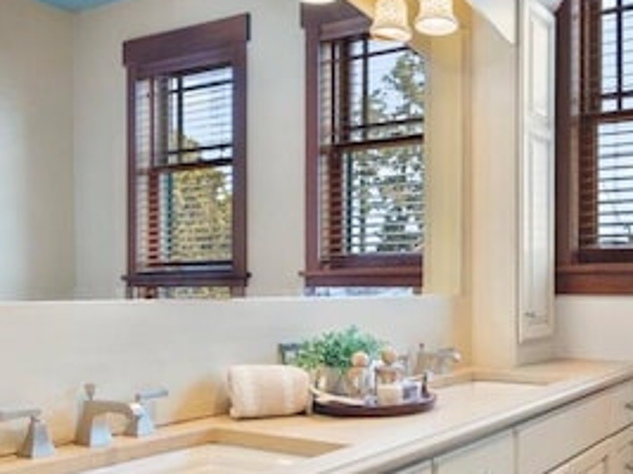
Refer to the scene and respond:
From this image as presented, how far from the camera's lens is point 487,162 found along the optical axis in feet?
8.86

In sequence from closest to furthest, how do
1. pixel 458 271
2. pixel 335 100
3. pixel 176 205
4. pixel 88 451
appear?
pixel 88 451, pixel 176 205, pixel 335 100, pixel 458 271

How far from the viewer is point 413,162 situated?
100.0 inches

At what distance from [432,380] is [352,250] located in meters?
0.52

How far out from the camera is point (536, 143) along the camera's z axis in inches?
109

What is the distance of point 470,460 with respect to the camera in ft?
5.39

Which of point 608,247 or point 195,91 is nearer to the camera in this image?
point 195,91

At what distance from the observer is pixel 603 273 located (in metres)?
2.79

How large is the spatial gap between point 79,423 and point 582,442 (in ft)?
4.69

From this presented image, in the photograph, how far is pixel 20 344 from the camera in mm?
1517

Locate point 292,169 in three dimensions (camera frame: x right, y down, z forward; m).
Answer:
(-0.05, -0.18, 2.08)

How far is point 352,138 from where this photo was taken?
229cm

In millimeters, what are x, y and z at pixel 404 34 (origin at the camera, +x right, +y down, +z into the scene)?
(296, -655, 2470)

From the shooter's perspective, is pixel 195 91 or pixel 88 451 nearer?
pixel 88 451

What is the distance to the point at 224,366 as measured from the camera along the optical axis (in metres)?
1.88

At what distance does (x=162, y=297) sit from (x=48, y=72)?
0.51 metres

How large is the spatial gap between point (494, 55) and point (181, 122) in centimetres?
137

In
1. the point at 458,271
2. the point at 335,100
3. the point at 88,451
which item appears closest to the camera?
the point at 88,451

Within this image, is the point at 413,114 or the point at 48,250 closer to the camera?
the point at 48,250

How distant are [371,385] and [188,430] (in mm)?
458

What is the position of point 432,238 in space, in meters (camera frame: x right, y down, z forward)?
(0.42, 0.01, 2.63)

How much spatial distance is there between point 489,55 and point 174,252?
151 centimetres

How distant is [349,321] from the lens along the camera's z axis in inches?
87.5
